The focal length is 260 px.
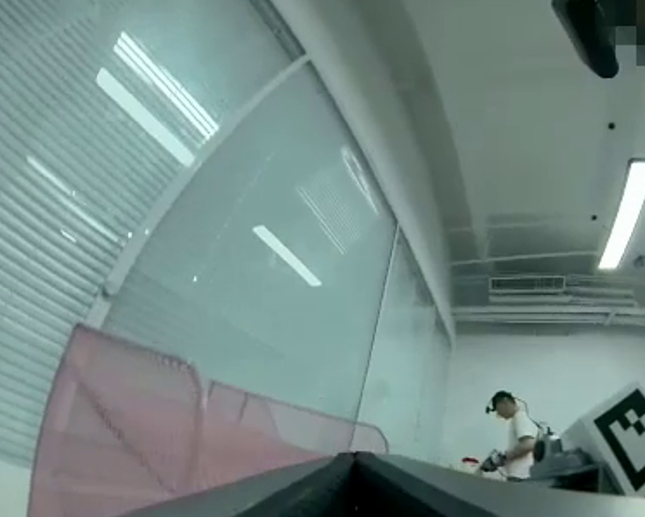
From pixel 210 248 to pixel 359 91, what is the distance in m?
1.395

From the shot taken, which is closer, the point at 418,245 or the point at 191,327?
the point at 191,327

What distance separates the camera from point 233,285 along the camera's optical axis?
723 mm

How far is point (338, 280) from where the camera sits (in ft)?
3.742

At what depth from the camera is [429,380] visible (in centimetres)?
206.4

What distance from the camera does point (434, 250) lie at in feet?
8.131

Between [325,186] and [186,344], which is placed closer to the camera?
[186,344]

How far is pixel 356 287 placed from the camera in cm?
125.1

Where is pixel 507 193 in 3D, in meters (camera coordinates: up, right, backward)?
(0.743, 1.817, -2.321)

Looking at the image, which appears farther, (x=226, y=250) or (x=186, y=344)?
(x=226, y=250)

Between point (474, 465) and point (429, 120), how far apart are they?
3160 mm

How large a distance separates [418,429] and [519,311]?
6.610 feet

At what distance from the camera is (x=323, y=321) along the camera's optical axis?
101.3 cm

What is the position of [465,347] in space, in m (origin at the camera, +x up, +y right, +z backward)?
(-1.138, 1.922, -3.048)

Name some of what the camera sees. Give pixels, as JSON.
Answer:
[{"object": "distant person", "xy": [517, 431]}]

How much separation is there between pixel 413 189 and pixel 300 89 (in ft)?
4.274

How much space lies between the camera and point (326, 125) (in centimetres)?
122.3

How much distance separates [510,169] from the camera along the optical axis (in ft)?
6.980
